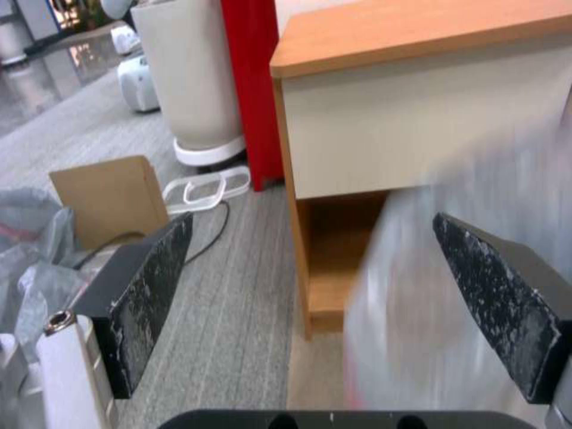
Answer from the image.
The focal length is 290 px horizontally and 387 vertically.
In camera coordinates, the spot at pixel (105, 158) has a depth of 1.527m.
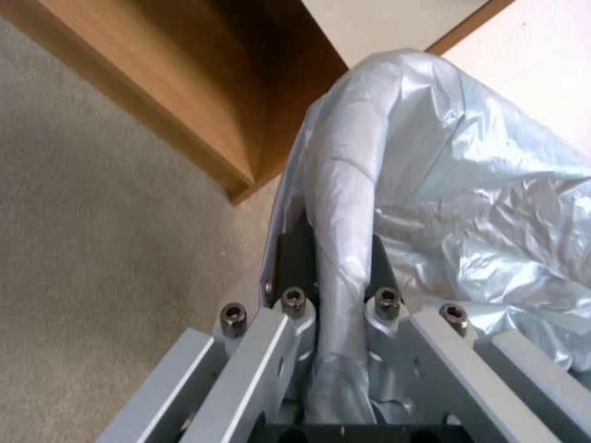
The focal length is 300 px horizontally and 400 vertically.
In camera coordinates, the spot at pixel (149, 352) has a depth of 0.371m.
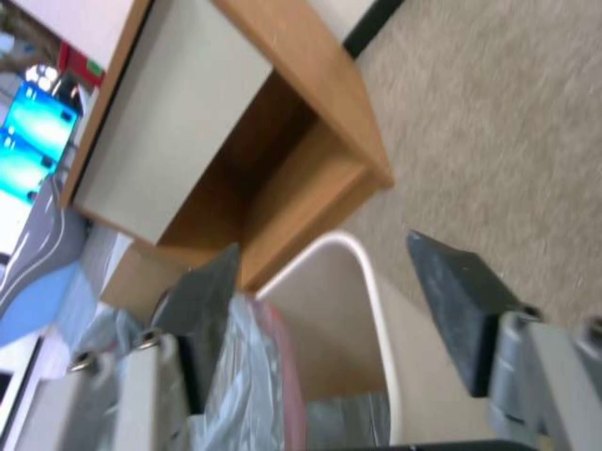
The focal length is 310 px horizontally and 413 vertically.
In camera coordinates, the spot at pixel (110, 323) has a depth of 1.253m.
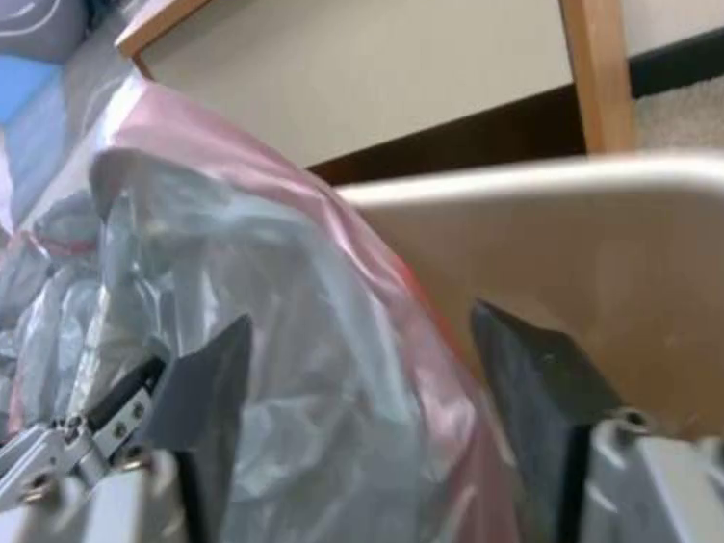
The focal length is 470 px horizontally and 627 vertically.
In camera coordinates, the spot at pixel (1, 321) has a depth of 1.112m.
